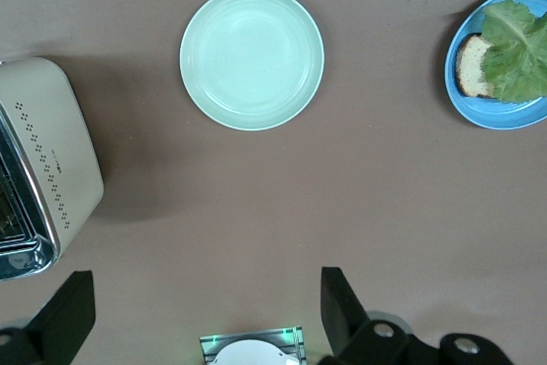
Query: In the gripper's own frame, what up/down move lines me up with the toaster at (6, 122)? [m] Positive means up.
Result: 0.051
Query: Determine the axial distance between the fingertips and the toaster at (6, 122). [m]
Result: 0.246
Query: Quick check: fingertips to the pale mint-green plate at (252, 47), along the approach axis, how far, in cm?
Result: 39.0
